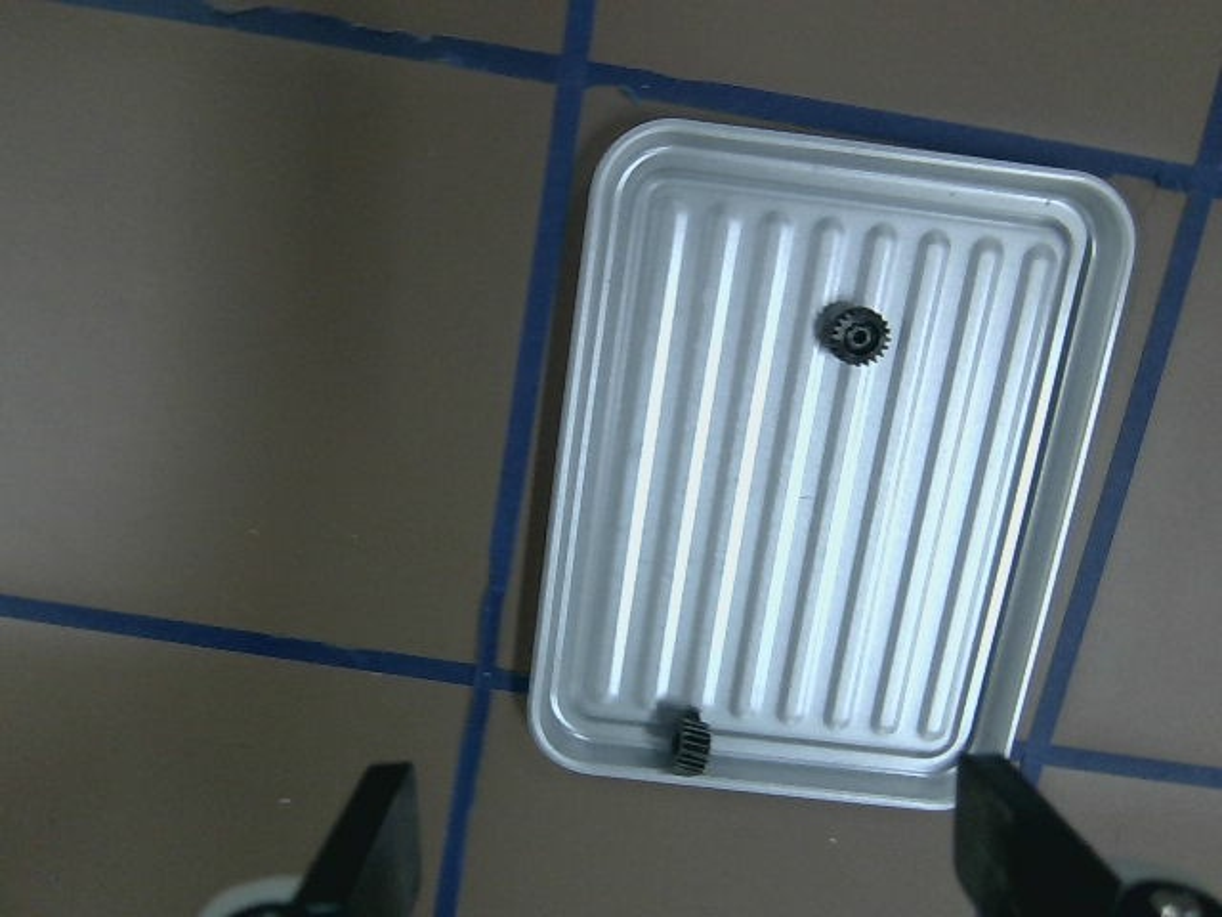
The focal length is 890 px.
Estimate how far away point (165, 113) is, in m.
0.325
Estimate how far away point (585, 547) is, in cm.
36.0
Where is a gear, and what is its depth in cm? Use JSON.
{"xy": [854, 335], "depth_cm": 33.7}
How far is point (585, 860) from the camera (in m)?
0.394
